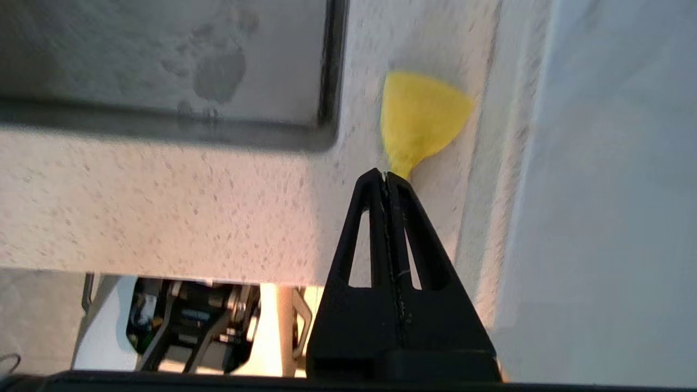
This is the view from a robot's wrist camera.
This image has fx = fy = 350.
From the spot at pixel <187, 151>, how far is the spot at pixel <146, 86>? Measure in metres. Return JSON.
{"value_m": 0.255}
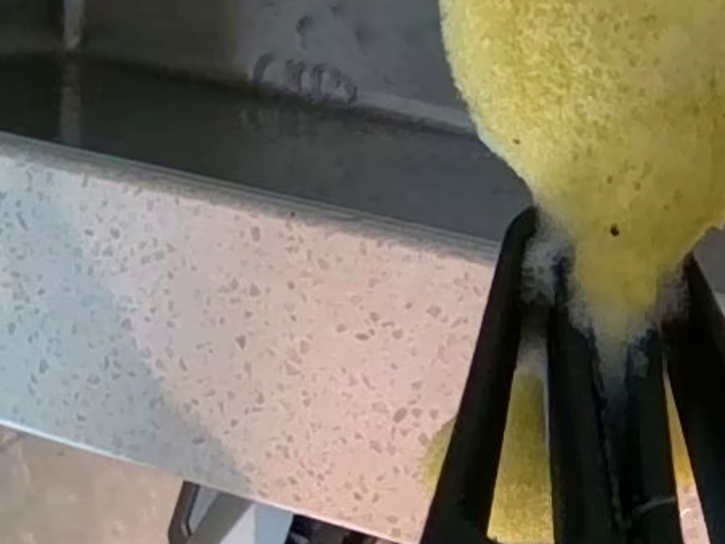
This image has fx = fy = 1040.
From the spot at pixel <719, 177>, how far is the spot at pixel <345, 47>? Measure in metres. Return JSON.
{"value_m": 0.464}
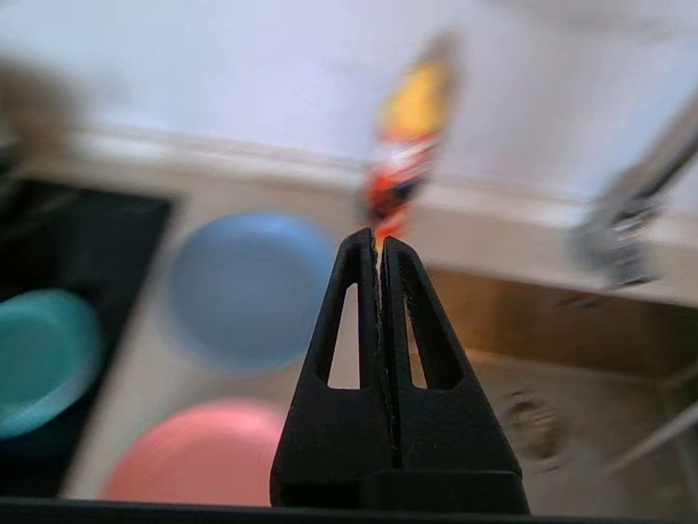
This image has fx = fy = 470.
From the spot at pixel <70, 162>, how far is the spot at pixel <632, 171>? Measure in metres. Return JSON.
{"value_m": 0.722}
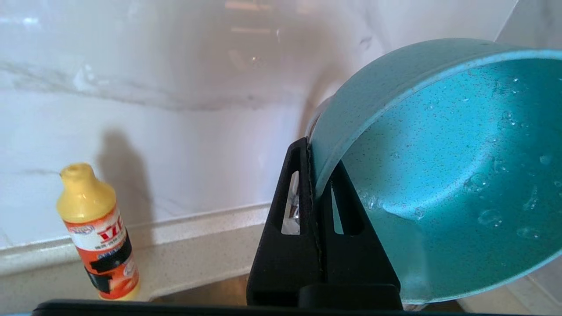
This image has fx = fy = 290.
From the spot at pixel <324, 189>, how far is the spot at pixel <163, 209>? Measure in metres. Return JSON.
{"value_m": 0.424}
